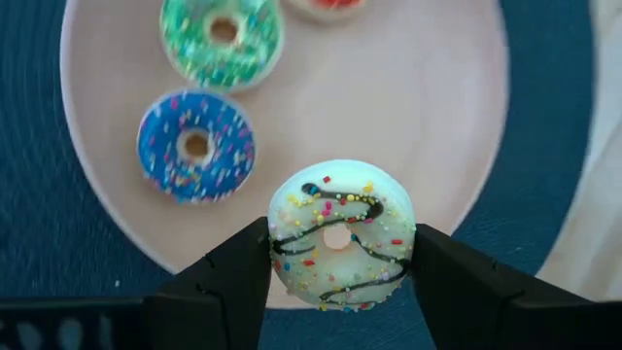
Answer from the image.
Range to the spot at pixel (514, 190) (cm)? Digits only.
20.4
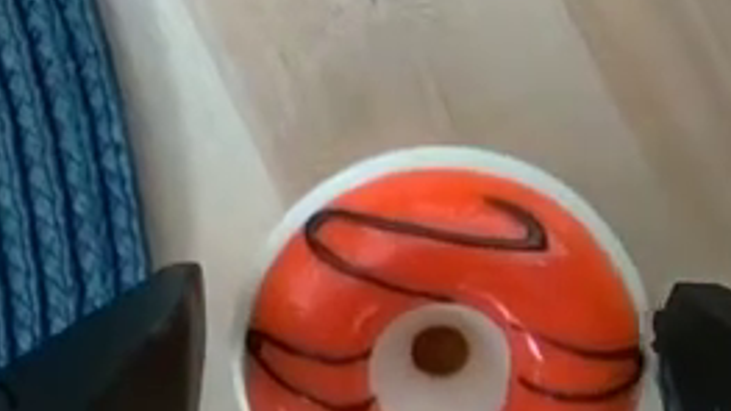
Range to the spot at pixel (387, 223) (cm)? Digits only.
10.1
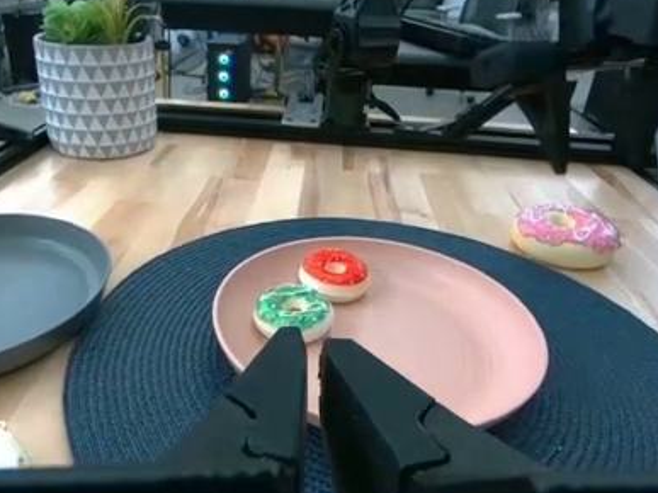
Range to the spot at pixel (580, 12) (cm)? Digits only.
42.5
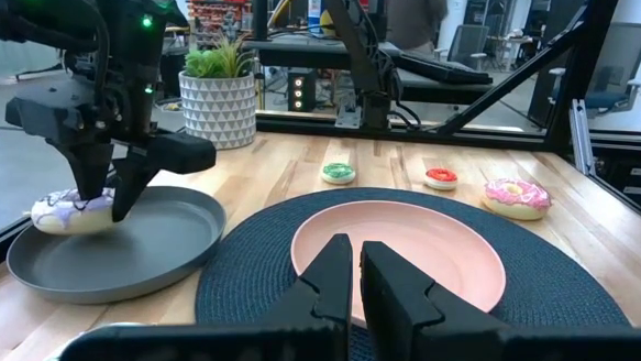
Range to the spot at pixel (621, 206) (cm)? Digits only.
52.9
